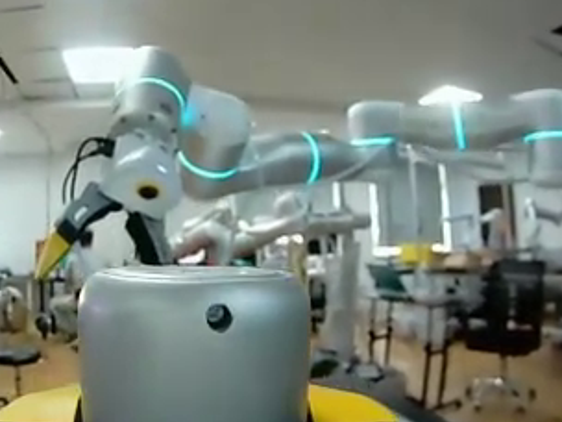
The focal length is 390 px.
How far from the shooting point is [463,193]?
5.12m

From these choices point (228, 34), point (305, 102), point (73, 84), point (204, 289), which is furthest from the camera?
point (305, 102)

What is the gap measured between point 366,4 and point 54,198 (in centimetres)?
386.3

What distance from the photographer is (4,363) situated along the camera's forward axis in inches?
68.59

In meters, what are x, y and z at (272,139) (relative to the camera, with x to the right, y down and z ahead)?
(-0.013, -0.126, 0.691)

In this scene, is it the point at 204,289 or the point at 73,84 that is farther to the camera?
the point at 73,84

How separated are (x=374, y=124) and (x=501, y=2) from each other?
2523 millimetres

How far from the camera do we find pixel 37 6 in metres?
1.93

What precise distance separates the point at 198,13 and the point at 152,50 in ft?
7.38

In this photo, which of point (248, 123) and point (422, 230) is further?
point (422, 230)

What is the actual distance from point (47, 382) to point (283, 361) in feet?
10.47

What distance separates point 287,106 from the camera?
14.109ft

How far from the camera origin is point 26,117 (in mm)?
3406

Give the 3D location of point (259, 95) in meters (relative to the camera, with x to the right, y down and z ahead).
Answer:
(-0.194, -1.208, 3.987)

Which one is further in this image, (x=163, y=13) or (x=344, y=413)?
(x=163, y=13)

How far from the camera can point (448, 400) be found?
7.398ft

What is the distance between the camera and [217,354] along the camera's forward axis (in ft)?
0.23

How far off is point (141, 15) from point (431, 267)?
4.02 meters

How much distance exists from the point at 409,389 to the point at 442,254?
240.5 cm

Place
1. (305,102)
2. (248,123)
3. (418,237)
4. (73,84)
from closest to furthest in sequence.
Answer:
(248,123) < (73,84) < (305,102) < (418,237)

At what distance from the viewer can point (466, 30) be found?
8.927 ft

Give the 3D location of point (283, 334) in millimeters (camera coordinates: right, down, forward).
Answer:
(1, 25, 78)

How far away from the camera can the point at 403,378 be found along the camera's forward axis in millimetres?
2149
